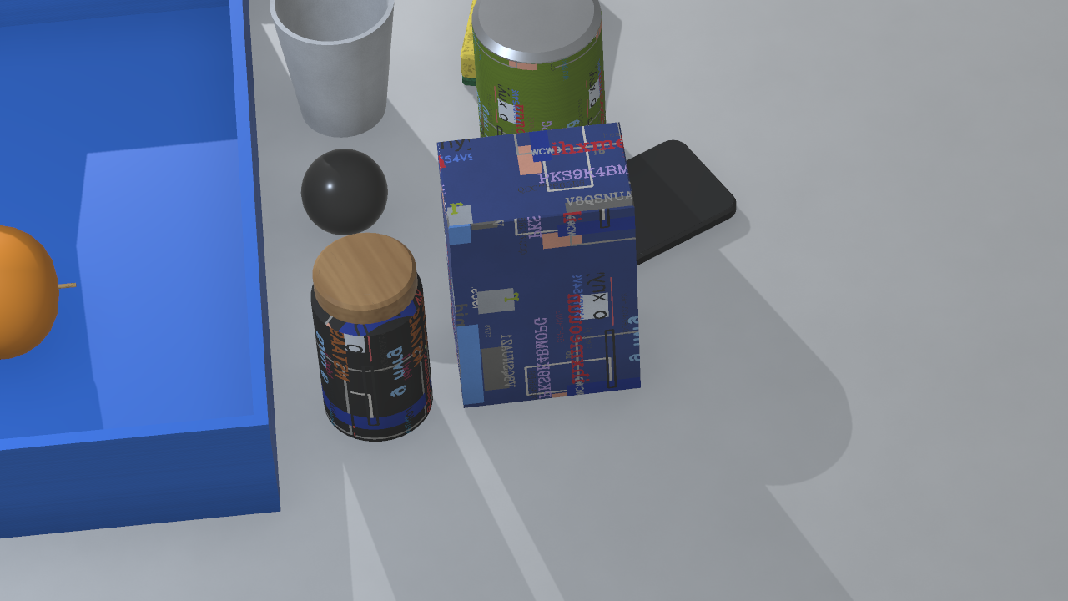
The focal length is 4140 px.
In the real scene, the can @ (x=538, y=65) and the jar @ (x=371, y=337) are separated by 0.21 metres, point to point.
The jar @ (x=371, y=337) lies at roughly 2.22 metres from the camera.
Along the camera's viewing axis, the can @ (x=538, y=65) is 2.33 metres out.
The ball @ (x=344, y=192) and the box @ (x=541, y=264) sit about 0.18 metres from each other.
